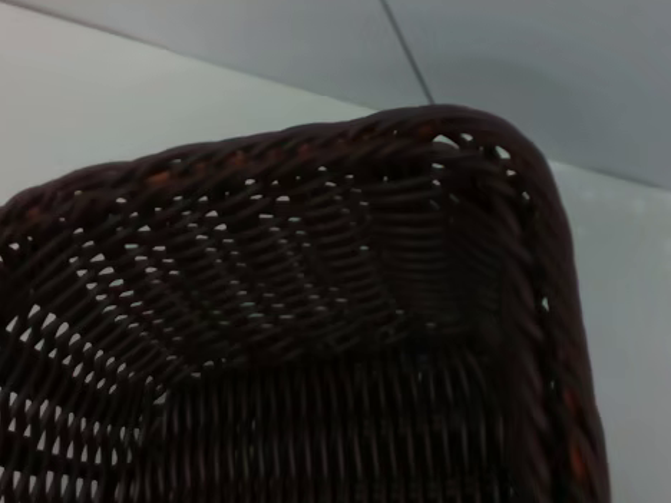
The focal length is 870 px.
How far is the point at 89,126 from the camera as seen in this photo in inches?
17.49

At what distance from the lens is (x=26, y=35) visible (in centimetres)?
48.3

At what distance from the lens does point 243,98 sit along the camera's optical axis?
42.8cm

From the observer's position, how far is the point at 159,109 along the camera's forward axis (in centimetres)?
43.5

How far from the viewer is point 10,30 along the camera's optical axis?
0.488m

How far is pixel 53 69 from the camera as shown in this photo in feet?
1.535

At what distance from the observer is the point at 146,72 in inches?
17.62

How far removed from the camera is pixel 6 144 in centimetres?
45.9

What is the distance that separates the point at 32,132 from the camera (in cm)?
45.6

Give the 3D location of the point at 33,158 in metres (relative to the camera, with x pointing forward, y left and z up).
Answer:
(0.449, 0.153, 0.047)
